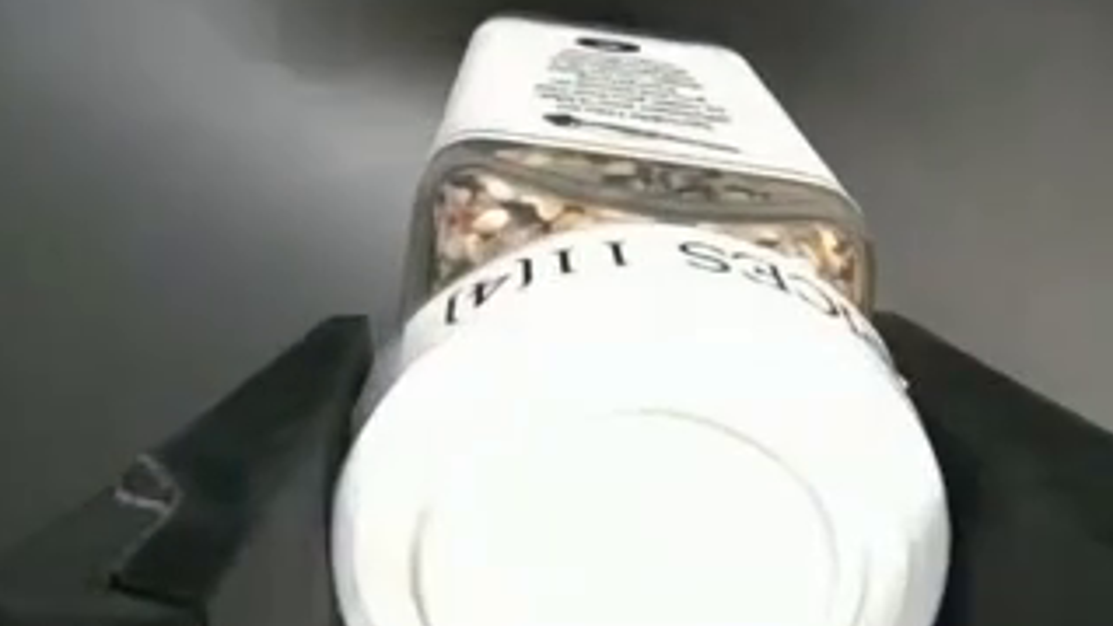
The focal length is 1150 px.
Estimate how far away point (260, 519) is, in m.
0.07
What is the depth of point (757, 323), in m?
0.08
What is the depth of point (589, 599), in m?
0.08
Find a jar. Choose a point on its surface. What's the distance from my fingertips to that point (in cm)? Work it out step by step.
Where the fingertips would meet: pixel (632, 379), depth ≈ 10.9 cm
Jar: pixel (610, 124), depth ≈ 11.4 cm
Forward = object depth − fingertip depth = 11.4 − 10.9 = 0.5 cm
Right of the fingertips ≈ -0.2 cm
Down from the fingertips ≈ -2.5 cm
Distance = √(forward² + right² + down²) = √(0.5² + (-0.2)² + (-2.5)²) = 2.6 cm
